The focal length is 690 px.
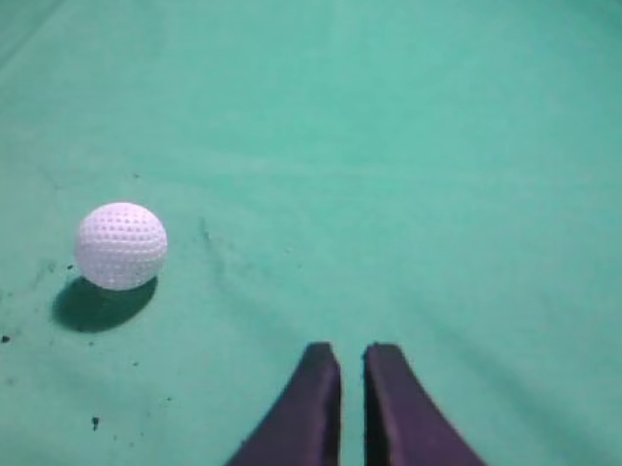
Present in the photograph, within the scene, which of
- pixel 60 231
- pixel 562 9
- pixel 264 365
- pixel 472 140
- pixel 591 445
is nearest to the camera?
pixel 591 445

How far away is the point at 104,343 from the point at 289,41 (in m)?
0.310

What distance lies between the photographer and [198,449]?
0.871 feet

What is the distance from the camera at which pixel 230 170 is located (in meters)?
0.403

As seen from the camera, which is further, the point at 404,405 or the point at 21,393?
the point at 21,393

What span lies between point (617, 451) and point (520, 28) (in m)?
0.380

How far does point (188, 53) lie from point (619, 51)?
1.073ft

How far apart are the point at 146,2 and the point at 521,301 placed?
442 millimetres

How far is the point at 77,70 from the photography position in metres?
0.503

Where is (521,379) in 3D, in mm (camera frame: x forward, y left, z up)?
(282, -86, -60)

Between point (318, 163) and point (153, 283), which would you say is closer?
point (153, 283)

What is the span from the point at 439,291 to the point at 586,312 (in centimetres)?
6.6

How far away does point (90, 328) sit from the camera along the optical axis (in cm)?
31.4

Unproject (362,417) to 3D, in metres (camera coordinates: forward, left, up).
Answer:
(0.272, -0.020, -0.072)

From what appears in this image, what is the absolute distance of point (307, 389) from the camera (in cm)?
9.7

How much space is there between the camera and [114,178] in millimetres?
400

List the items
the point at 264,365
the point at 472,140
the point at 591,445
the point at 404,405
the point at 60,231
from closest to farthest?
the point at 404,405 → the point at 591,445 → the point at 264,365 → the point at 60,231 → the point at 472,140

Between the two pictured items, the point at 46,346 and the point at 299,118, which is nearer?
the point at 46,346

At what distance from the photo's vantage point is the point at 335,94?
1.533 ft

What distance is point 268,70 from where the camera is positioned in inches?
19.56

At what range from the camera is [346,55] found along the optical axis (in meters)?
0.513

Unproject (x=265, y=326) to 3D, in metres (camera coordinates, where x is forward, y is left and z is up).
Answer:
(0.310, 0.020, -0.042)

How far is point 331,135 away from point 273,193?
0.225ft
